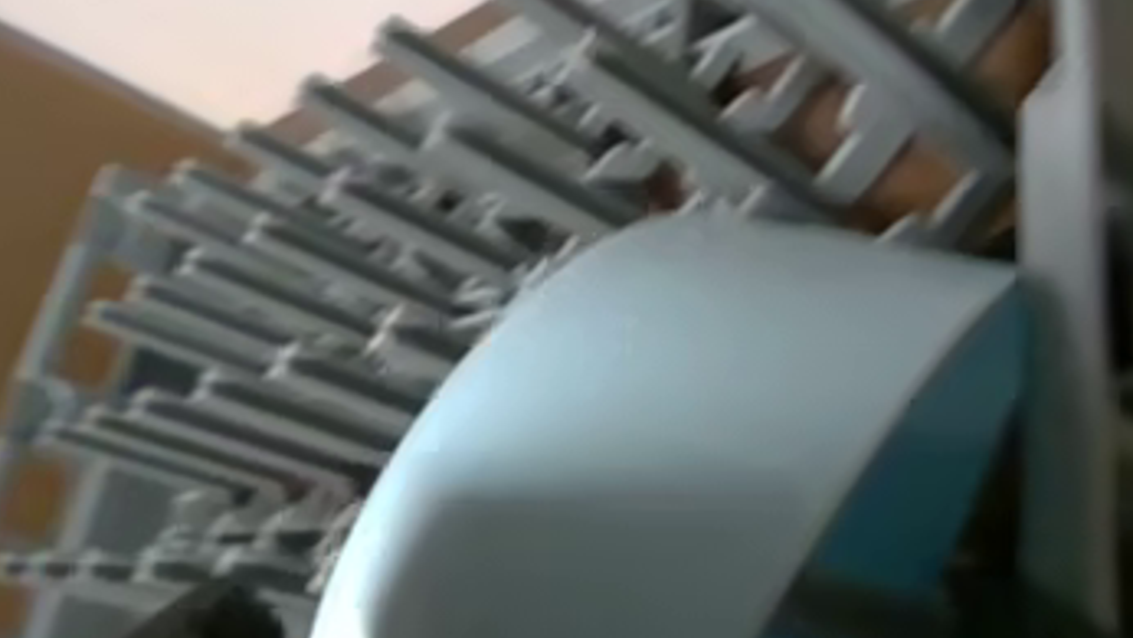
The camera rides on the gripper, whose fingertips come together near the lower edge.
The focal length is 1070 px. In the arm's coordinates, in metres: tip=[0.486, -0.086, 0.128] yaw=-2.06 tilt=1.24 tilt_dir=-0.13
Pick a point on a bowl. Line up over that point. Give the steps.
Bowl: pixel (663, 489)
Going straight down, the gripper lands at: (594, 633)
Gap right in the image ≈ 0.010 m
Gap up in the image ≈ 0.010 m
Image right, in the arm's axes = (cos(yaw), sin(yaw)) = (cos(-2.06), sin(-2.06)) = (-0.470, -0.883)
Image up, in the arm's axes = (-sin(yaw), cos(yaw)) = (0.883, -0.470)
Move = gap right · image right + gap up · image up = 0.010 · (-0.470, -0.883) + 0.010 · (0.883, -0.470) = (0.004, -0.014) m
Target = tip + move = (0.486, -0.086) + (0.004, -0.014) = (0.490, -0.100) m
Length of the move = √(0.004² + (-0.014)²) = 0.015 m
Already lined up (within 0.02 m)? 0.015 < 0.02, so yes
